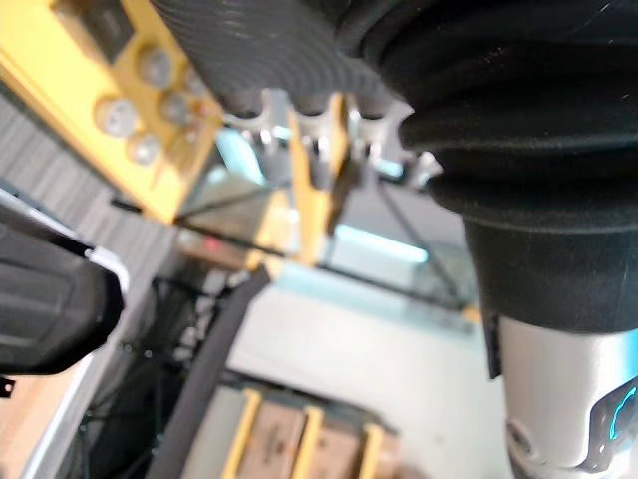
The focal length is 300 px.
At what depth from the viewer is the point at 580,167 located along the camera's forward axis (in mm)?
55

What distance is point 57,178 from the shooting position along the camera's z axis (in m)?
0.800

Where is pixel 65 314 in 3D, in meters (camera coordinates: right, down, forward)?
(-0.272, 0.069, 0.314)

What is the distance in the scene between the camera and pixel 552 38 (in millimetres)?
51

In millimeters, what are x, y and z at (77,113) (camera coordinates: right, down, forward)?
(-489, -264, 590)

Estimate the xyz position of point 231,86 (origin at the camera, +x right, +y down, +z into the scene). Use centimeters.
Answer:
(-3.0, -5.0, 9.4)

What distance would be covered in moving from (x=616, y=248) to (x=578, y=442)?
0.053 meters

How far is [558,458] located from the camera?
84 mm

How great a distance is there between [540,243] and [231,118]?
0.359 feet

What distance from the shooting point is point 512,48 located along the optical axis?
2.17 inches

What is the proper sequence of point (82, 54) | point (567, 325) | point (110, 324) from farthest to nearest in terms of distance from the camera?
point (82, 54) > point (110, 324) > point (567, 325)

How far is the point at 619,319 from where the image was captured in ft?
0.252

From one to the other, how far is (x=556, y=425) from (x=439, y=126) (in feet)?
0.277

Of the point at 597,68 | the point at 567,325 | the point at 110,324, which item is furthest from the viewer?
the point at 110,324

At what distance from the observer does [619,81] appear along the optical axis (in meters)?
0.047

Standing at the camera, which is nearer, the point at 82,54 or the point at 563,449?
the point at 563,449

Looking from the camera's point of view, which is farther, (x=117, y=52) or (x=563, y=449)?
(x=117, y=52)

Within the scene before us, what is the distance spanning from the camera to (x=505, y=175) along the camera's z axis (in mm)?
62

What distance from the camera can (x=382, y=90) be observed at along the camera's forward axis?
0.094m

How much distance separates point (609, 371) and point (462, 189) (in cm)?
5.7

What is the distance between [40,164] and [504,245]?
1.046 m

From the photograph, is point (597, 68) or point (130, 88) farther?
point (130, 88)

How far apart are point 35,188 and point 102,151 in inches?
10.21
